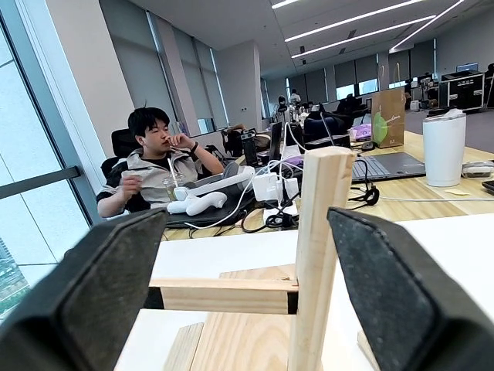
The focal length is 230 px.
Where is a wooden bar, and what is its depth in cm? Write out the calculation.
Pixel: (263, 297)
Edges: (162, 294), (297, 297)
Apparent size = sqrt((297 - 162)^2 + (297 - 294)^2) = 135 px
Physical size: about 9.4 cm
Depth = focal length * physical size / apparent size = 230 * 9.4 / 135 = 16.0 cm
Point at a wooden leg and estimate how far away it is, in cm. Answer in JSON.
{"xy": [326, 183], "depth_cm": 11.9}
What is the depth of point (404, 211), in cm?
53.1
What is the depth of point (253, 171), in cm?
82.1
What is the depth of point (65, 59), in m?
1.378
